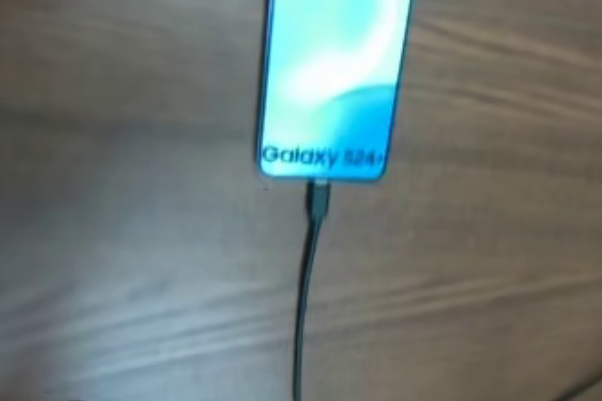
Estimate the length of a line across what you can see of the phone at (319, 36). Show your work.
Actual span ≈ 7.3 cm
Edge pixels: (268, 32), (405, 43)
Apparent span = √((405 - 268)² + (43 - 32)²) = 137 px
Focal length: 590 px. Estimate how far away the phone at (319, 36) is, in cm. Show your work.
Depth = focal length × actual span / apparent span = 590 × 7.3 / 137 = 31.4 cm
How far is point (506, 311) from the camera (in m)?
0.440
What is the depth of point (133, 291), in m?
0.327
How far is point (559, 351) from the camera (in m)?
0.481
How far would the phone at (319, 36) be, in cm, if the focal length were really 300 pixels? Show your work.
Depth = focal length × actual span / apparent span = 300 × 7.3 / 137 = 16.0 cm
